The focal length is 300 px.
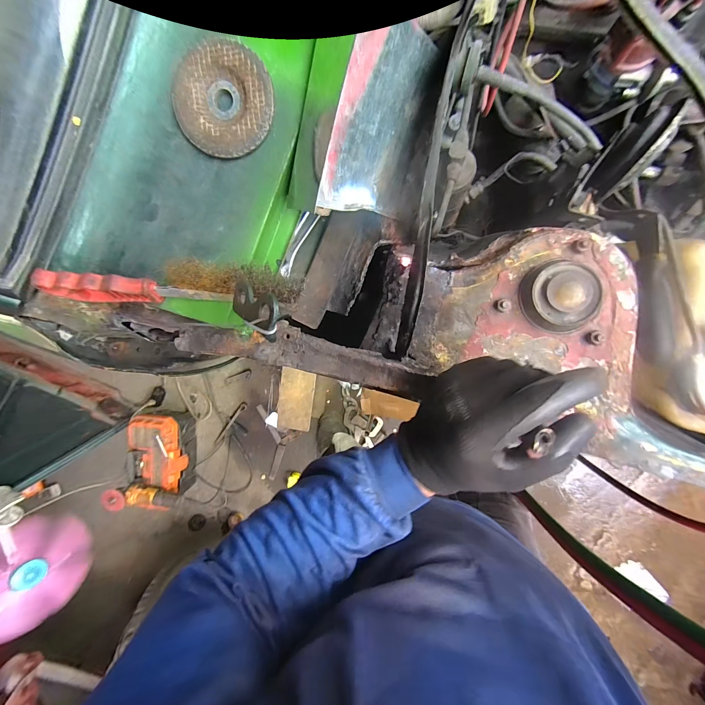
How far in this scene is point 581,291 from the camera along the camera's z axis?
0.992 ft

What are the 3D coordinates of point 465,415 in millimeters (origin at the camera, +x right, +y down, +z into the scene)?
(80, 44, 216)

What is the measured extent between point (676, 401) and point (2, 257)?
676 millimetres

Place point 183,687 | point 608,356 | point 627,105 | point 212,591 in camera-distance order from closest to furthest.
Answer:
point 183,687 < point 212,591 < point 608,356 < point 627,105

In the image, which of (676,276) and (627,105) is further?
(627,105)

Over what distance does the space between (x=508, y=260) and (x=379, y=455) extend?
0.829 ft

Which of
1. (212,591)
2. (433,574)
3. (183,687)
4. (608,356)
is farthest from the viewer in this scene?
(608,356)

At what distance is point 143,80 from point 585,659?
0.558 m

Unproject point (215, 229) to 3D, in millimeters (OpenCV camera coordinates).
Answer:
(-125, -113, 280)

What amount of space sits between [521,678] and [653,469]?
10.37 inches

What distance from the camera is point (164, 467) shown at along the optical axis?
1.216 metres

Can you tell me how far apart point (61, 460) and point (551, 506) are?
6.277 feet

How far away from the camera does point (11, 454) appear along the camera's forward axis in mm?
1106

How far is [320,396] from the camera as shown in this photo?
4.379ft

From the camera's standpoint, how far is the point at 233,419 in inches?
53.97

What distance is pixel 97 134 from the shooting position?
0.838 feet

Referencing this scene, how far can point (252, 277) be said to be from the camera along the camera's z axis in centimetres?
25.0

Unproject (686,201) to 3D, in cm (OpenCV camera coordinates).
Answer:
(51.6, -23.3, 47.1)

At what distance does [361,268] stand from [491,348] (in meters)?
0.189

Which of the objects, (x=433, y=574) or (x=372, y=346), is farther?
(x=372, y=346)

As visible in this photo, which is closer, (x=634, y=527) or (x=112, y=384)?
(x=634, y=527)

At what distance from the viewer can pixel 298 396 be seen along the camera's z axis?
3.560ft

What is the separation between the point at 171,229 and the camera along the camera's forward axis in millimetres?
279
